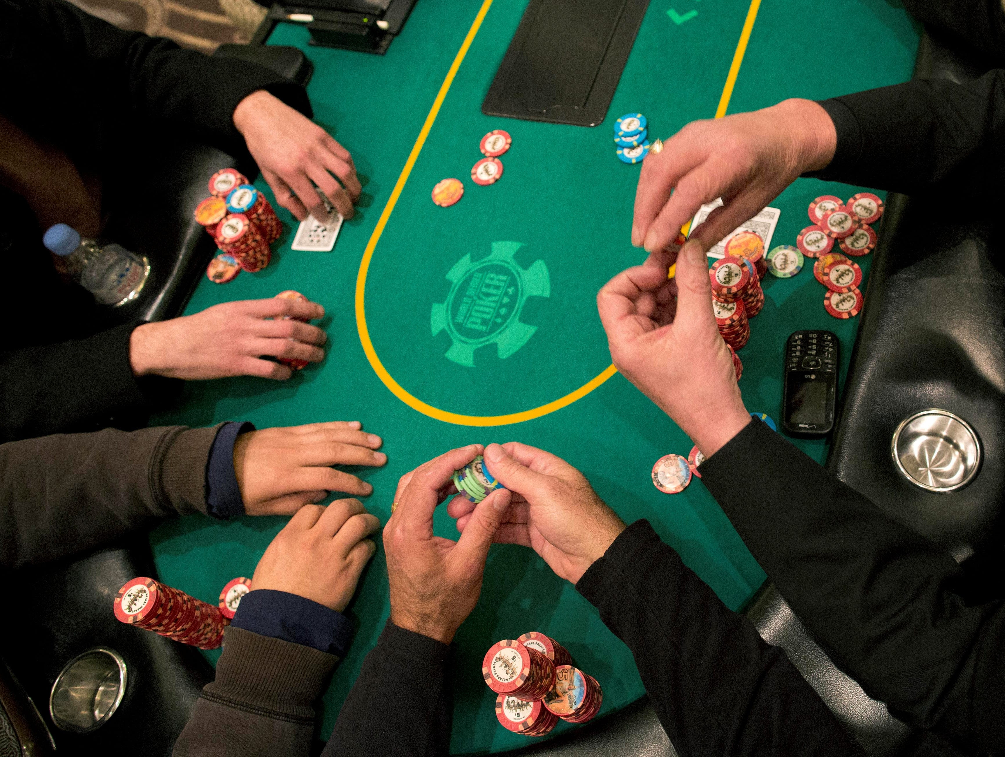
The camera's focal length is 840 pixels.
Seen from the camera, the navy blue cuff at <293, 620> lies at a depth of 67.6 cm.
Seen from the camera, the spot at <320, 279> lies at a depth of 87.5 cm.
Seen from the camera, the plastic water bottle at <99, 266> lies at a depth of 93.6 cm.
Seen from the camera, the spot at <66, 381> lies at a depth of 82.7 cm.
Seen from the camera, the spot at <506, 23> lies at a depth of 93.6 cm.
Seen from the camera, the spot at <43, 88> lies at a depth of 92.3 cm.
